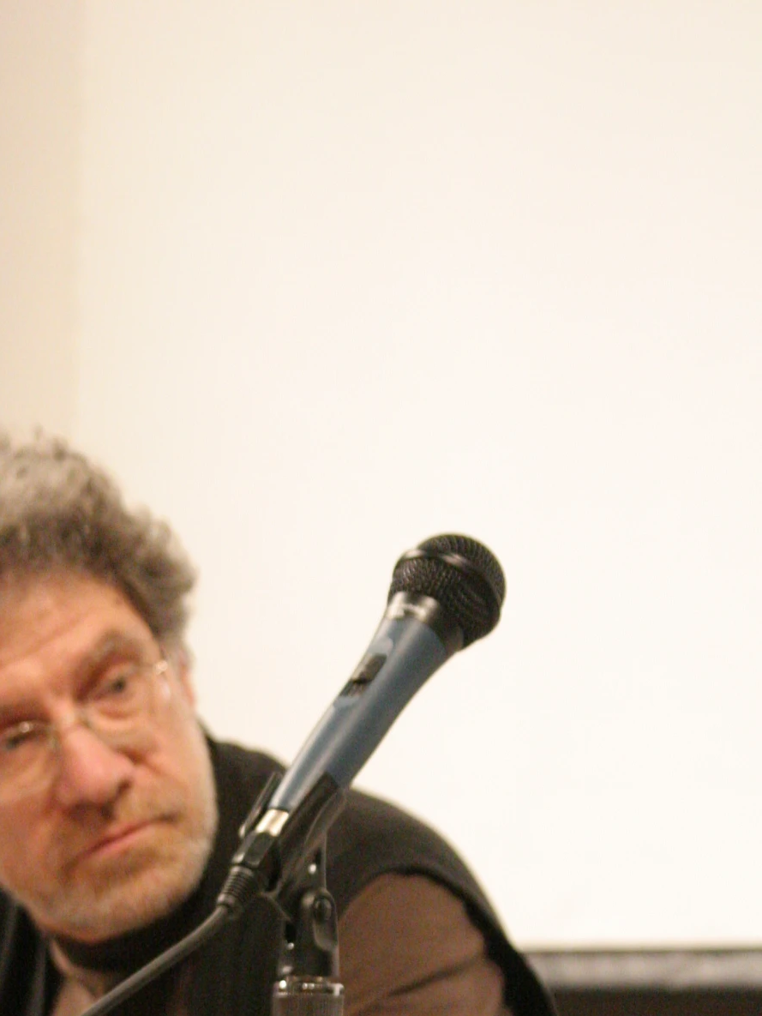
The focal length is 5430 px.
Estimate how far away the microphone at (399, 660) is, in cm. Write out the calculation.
Opposite edges: (458, 533), (244, 902)
Real size across the line of sight ≈ 17.7 cm
Size in pixels = sqrt((458 - 244)^2 + (902 - 533)^2) = 427 px
Distance from the camera = focal length * real size / size in pixels = 5430 * 17.7 / 427 = 225.1 cm
